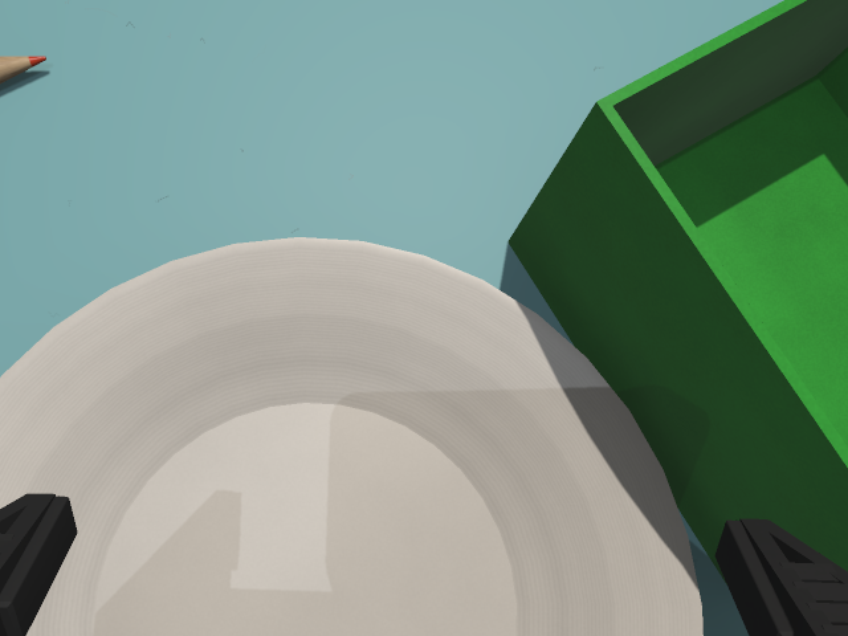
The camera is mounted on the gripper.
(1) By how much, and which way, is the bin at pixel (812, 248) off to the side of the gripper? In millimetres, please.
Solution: That's 126 millimetres to the right.
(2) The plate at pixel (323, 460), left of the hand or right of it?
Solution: For the plate at pixel (323, 460), it's left.
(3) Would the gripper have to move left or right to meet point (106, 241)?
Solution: The answer is left.
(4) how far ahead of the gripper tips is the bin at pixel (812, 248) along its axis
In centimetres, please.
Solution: 14.1 centimetres along the approach axis.
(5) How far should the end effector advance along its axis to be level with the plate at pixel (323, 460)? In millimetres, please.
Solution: Something like 86 millimetres.
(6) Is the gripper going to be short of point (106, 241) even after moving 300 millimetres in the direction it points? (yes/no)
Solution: No.
